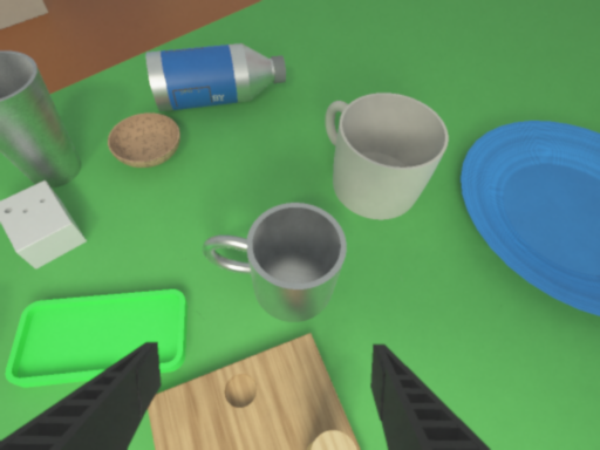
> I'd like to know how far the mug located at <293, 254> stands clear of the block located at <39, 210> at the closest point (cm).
12.0
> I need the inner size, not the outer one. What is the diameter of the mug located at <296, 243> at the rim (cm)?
6.5
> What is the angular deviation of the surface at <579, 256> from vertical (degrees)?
90
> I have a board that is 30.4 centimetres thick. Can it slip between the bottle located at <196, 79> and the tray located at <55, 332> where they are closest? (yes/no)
No
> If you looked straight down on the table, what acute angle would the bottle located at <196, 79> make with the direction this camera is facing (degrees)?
72
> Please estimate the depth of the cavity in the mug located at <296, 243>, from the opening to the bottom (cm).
6.8
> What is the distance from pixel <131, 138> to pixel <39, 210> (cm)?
12.8
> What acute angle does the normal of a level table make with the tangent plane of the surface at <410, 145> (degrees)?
3
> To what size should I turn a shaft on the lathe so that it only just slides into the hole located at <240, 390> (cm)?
2.3
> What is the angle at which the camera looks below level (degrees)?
57
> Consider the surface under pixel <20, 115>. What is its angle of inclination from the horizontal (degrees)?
84
